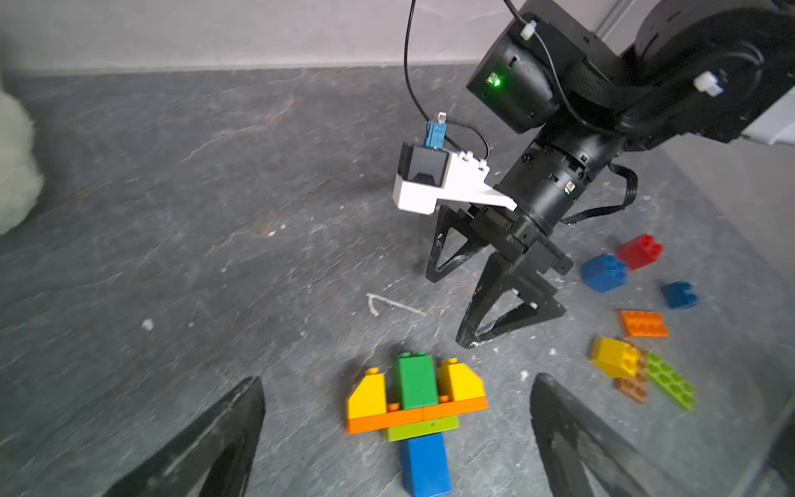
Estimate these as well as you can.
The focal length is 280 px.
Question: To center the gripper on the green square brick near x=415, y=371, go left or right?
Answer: Right.

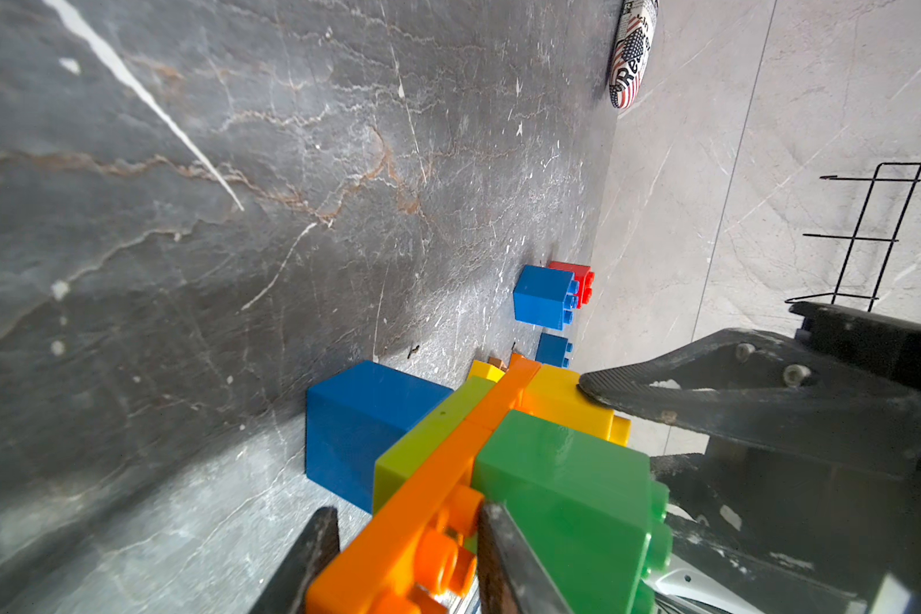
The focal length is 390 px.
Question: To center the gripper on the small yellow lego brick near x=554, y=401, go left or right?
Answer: Right.

